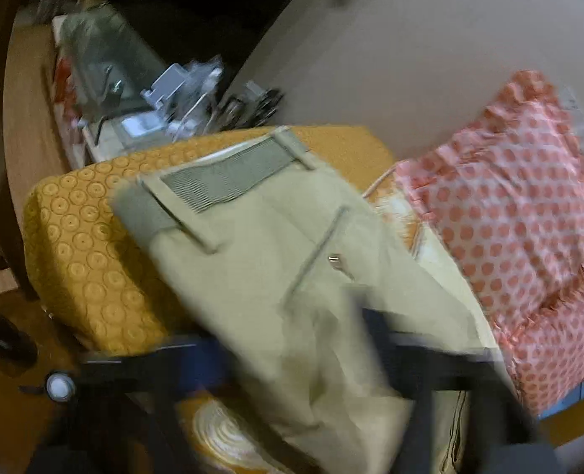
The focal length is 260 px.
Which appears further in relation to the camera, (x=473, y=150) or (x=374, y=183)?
(x=473, y=150)

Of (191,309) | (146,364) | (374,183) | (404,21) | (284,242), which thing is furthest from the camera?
(404,21)

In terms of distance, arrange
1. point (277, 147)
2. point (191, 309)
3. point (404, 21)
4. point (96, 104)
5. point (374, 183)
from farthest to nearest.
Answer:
point (96, 104), point (404, 21), point (374, 183), point (277, 147), point (191, 309)

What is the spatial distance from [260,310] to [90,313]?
83 mm

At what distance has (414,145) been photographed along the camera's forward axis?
0.532 metres

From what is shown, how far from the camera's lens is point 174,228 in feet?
0.377

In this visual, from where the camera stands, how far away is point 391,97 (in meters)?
0.512

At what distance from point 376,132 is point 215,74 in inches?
15.94

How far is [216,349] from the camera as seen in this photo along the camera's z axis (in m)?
0.097

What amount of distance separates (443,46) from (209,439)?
28.46 inches

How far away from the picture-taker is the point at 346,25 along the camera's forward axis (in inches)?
18.66

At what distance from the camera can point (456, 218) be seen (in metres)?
0.415

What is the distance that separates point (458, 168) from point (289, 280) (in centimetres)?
44.9

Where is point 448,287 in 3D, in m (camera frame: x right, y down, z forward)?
(0.237, 0.078, 0.336)

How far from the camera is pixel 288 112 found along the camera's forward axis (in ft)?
2.134

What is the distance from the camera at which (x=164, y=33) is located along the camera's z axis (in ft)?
1.737

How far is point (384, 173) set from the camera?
411 millimetres

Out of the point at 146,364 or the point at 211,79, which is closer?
the point at 146,364

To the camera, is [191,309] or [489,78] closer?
[191,309]

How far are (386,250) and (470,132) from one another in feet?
1.414

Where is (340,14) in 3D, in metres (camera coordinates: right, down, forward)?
(0.123, -0.566, 0.464)

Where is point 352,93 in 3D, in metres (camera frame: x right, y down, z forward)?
(0.149, -0.352, 0.553)

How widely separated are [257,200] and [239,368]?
10.6 centimetres
